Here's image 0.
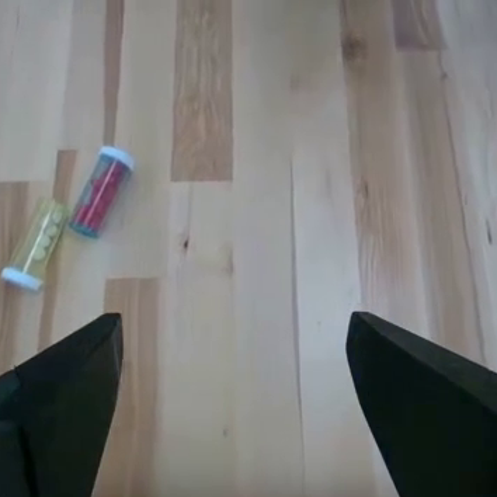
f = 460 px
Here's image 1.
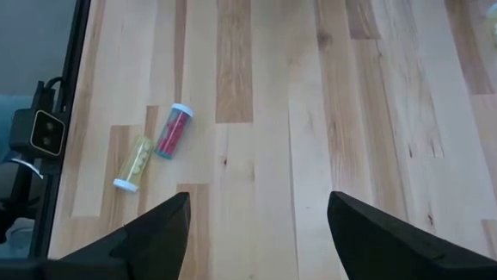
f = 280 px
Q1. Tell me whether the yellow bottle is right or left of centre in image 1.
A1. left

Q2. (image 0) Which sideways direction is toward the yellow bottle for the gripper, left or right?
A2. left

